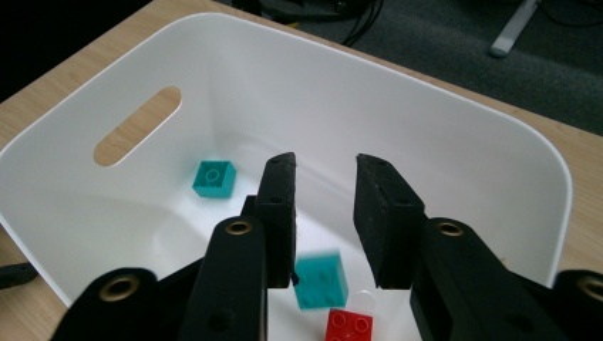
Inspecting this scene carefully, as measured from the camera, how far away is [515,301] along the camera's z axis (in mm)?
51

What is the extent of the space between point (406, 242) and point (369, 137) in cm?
15.8

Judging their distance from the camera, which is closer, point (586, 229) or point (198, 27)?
point (198, 27)

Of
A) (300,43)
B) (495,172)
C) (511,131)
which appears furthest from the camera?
(300,43)

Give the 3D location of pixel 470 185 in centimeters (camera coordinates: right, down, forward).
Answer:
(10.7, 1.0, 19.4)

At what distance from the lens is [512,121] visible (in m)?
0.149

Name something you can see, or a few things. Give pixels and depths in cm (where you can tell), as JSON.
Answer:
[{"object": "dropped teal brick", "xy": [322, 282]}, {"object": "red brick", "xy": [347, 327], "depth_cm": 21.9}]

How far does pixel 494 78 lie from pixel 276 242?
1470 mm

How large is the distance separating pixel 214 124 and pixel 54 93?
29.1 cm

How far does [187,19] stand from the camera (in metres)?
0.221

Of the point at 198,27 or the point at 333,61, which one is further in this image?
the point at 198,27

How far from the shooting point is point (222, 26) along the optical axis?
0.741 feet

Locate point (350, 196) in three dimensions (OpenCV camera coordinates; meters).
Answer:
(0.047, 0.025, 0.290)

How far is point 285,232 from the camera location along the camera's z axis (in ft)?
0.253

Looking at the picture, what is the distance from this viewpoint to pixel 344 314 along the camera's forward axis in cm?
22.3

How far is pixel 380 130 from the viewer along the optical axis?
213 mm

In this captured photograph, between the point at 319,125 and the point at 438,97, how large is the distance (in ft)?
0.342

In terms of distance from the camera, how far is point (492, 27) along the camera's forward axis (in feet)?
4.628
